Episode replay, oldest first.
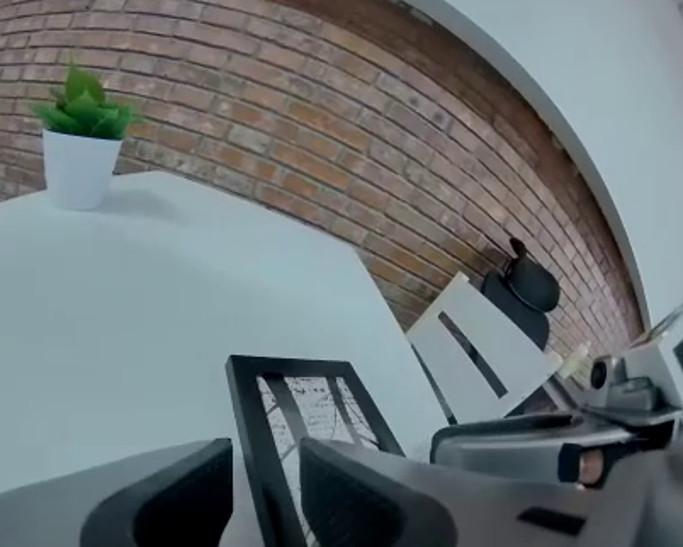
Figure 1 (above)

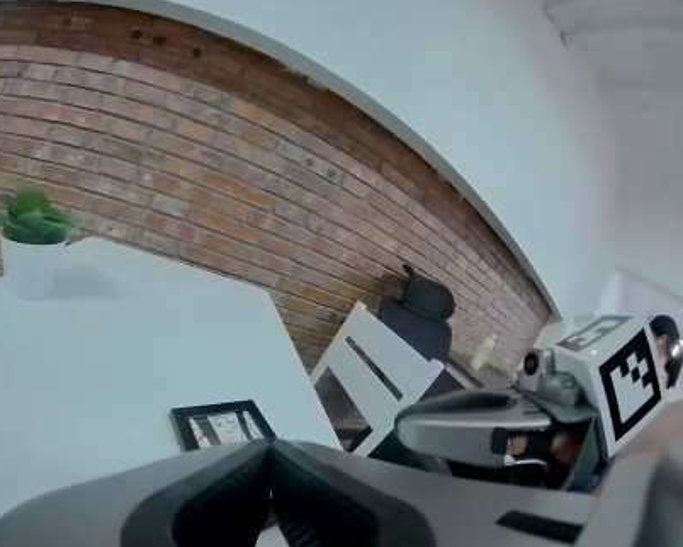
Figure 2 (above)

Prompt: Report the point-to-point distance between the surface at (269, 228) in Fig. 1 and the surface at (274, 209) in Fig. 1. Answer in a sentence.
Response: The vector from the surface at (269, 228) in Fig. 1 to the surface at (274, 209) in Fig. 1 has a length of 21.1 cm.

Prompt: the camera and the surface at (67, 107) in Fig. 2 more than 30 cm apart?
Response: Yes

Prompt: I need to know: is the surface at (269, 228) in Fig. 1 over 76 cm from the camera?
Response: No

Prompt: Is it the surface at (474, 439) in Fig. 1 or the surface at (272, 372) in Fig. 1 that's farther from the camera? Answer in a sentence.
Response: Of the surface at (474, 439) in Fig. 1 and the surface at (272, 372) in Fig. 1, the more distant from the viewpoint is the surface at (272, 372) in Fig. 1.

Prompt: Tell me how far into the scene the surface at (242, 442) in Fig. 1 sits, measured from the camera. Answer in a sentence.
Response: The depth at the surface at (242, 442) in Fig. 1 is 11.9 cm.

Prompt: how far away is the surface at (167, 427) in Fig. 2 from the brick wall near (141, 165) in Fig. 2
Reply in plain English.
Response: Straight-line distance, the brick wall near (141, 165) in Fig. 2 to the surface at (167, 427) in Fig. 2: 72.3 cm.

